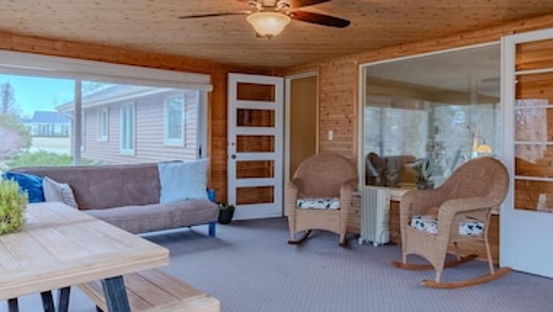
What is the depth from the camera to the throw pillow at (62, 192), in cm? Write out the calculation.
Edges: (43, 178), (77, 208)
True size across the view ~ 42.2 cm
Apparent size = sqrt((77 - 43)**2 + (208 - 178)**2) = 45 px
Focal length ~ 430 px
Distance from the camera = focal length * true size / apparent size = 430 * 42.2 / 45 = 403.2 cm
